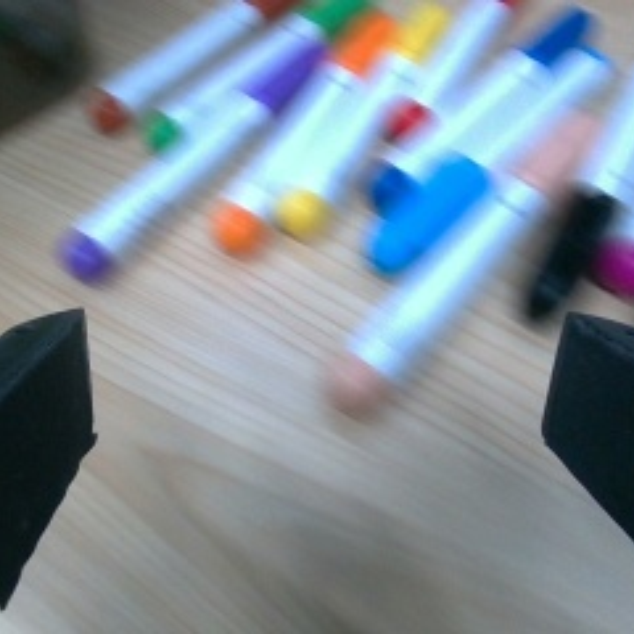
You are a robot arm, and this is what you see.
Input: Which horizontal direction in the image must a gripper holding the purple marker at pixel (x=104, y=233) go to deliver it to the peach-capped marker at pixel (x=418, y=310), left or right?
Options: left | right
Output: right
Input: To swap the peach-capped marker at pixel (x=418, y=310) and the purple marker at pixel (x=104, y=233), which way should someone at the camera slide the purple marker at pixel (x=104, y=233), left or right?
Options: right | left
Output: right
